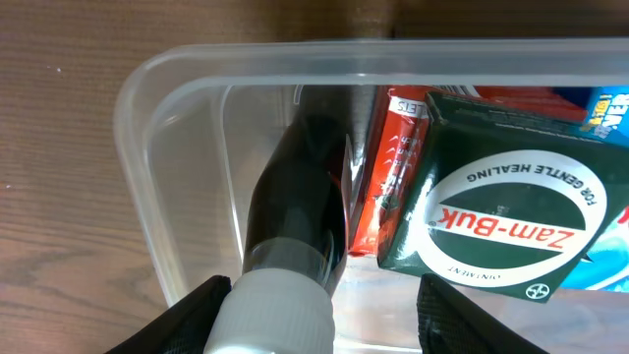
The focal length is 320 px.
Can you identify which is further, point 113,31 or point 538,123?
point 113,31

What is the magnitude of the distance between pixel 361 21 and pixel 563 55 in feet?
0.281

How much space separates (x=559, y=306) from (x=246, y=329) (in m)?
0.218

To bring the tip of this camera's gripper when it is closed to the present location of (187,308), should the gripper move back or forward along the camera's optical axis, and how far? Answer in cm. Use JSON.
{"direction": "back", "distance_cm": 2.4}

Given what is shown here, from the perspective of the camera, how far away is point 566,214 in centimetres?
9.4

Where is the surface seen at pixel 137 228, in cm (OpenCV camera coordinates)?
(-12.0, 3.4, 21.2)

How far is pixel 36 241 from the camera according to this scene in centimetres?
22.9

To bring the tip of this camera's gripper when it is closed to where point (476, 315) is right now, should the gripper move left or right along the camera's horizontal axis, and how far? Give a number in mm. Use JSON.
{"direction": "right", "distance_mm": 35}

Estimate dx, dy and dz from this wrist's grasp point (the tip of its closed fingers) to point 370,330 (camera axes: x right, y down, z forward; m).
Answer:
(0.040, 0.080, 0.141)

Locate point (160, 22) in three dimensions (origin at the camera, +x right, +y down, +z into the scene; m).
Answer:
(-0.072, -0.072, 0.146)

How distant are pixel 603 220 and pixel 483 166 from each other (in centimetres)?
4.2

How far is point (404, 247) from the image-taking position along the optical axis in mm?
109

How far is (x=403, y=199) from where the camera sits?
10.6cm

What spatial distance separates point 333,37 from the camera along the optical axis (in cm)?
14.1

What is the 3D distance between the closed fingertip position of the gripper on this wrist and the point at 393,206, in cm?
4.4

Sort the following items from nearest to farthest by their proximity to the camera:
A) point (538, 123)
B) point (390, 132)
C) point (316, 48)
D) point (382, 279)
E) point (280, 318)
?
point (280, 318) < point (538, 123) < point (390, 132) < point (316, 48) < point (382, 279)

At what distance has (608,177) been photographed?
8.7 centimetres

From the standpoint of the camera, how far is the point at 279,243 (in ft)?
0.284

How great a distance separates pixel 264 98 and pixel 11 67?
135mm

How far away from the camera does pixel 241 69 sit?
15.2 centimetres

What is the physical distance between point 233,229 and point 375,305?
4.39 inches

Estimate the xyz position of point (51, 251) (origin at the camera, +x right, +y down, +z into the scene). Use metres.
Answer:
(-0.196, 0.054, 0.233)

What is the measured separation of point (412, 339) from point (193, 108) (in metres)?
0.219

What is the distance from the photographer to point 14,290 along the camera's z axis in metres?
0.261

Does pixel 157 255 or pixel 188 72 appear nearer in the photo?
pixel 188 72

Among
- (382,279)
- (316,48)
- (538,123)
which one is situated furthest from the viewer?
(382,279)

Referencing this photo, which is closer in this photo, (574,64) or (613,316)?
(574,64)
